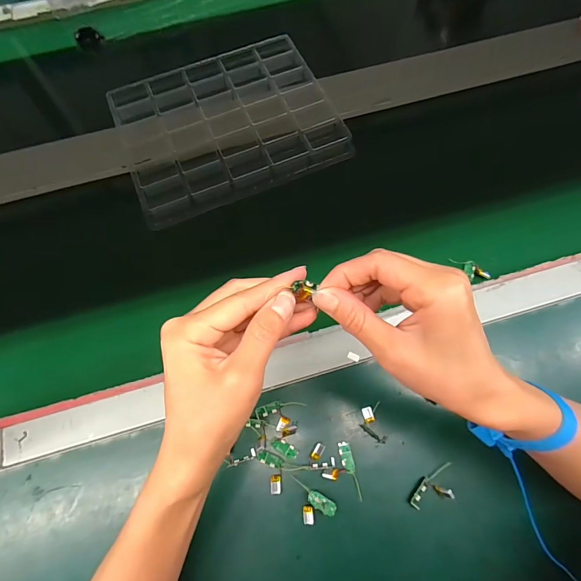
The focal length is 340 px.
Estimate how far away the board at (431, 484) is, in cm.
32.2
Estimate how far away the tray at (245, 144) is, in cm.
49.5
